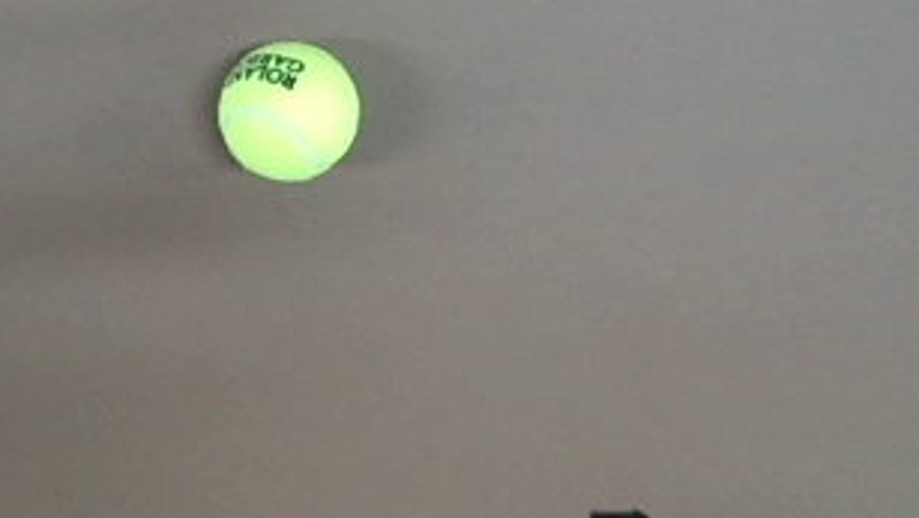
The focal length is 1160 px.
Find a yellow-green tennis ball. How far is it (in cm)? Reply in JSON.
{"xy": [288, 106], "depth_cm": 53.9}
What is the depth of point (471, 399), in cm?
64.3
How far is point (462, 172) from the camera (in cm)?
61.2
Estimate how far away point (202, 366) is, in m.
0.640
